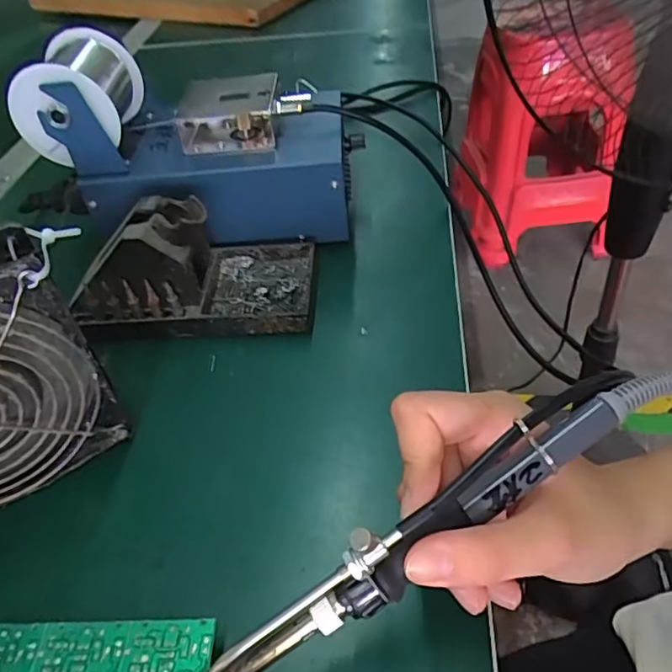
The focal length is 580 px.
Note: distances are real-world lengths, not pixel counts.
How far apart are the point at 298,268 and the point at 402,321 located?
8.4 centimetres

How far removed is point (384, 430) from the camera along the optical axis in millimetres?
315

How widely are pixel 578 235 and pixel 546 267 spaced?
0.123 meters

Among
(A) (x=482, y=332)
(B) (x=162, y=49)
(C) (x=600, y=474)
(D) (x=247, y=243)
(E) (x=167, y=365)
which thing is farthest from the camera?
(A) (x=482, y=332)

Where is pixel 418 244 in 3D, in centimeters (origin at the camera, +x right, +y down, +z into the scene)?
(5.9, -6.6, 42.3)

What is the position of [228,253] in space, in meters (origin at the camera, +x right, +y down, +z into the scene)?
(-0.076, -0.058, 0.414)

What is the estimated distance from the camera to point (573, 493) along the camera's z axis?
21.5 cm

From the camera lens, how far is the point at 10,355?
0.832ft

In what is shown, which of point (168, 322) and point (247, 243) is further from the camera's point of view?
point (247, 243)

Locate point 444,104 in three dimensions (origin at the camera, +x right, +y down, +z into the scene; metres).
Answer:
(0.116, -0.249, 0.628)

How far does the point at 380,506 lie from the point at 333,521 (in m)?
0.024

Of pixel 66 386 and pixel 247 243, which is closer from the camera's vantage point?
pixel 66 386

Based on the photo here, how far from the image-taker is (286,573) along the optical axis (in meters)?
0.262

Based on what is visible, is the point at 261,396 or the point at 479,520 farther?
the point at 261,396

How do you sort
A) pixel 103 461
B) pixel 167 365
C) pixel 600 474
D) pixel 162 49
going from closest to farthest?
pixel 600 474, pixel 103 461, pixel 167 365, pixel 162 49

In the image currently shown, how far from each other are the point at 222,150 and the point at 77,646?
31.0 centimetres

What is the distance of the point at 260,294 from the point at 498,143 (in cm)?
125.5

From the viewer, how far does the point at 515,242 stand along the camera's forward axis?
5.075 ft

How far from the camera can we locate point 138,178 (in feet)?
1.290

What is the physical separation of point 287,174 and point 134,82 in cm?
14.1

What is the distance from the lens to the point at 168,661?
22.5 cm

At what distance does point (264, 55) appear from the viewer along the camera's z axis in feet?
2.458

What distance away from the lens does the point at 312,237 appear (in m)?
0.424
